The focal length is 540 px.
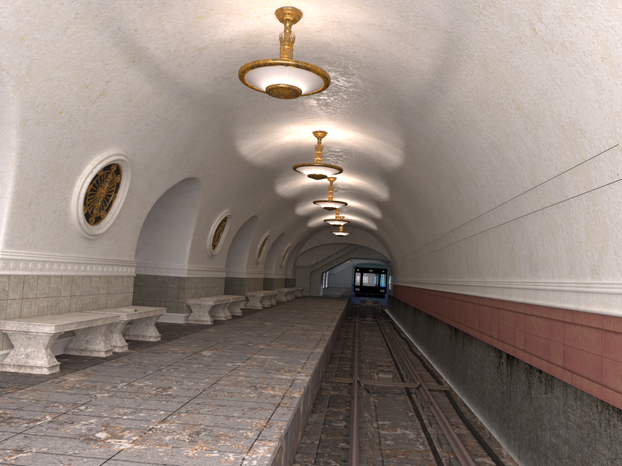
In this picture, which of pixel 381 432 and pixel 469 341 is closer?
pixel 381 432

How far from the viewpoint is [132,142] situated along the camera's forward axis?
7274mm

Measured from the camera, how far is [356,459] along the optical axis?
583 cm

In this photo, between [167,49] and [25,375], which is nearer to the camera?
[25,375]

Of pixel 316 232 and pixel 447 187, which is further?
pixel 316 232

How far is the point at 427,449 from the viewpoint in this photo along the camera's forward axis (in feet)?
24.3

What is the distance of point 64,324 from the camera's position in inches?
220

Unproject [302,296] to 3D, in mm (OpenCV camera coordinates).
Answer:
(-459, 3556, 30179)

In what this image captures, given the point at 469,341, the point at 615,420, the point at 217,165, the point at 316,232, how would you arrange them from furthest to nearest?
the point at 316,232 > the point at 217,165 > the point at 469,341 > the point at 615,420

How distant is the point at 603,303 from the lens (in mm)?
4280

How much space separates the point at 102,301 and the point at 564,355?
598 cm

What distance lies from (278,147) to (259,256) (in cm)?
839

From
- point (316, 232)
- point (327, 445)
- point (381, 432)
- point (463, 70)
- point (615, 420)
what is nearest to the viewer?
point (615, 420)

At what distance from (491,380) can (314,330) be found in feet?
14.0

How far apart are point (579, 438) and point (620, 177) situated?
2.49 m

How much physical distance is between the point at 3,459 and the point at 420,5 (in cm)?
479

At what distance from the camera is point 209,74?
23.4 ft

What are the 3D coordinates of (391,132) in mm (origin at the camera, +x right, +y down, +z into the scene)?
(1394, -1741, 9331)

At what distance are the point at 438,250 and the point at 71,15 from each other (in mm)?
9740

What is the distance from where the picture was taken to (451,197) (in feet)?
30.9

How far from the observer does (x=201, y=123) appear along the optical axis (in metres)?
8.41

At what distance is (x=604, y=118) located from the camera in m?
3.85

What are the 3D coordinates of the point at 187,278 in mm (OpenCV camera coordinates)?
(-2629, 980, 11515)
